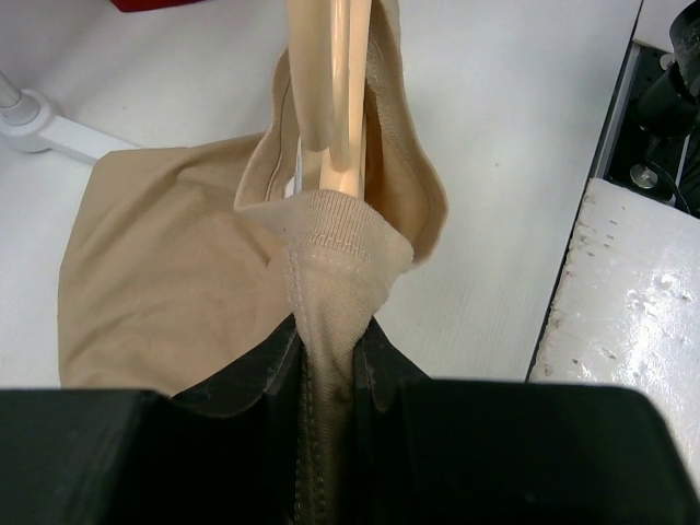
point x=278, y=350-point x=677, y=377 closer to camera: Point x=278, y=350
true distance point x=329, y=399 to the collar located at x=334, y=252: 0.04 m
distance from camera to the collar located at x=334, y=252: 0.11 m
